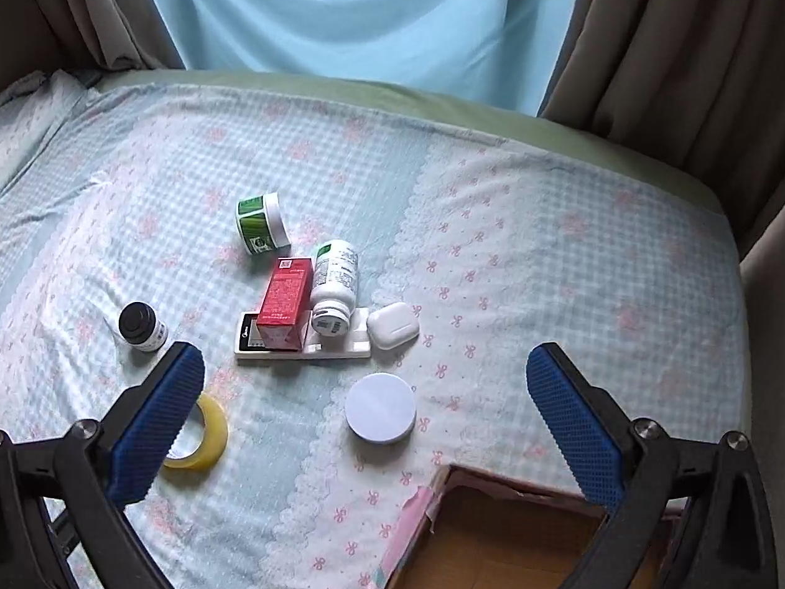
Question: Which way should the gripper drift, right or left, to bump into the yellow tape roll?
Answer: left

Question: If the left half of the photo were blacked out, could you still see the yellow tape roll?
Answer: no

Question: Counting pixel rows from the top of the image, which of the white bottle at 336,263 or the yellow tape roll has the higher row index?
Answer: the yellow tape roll

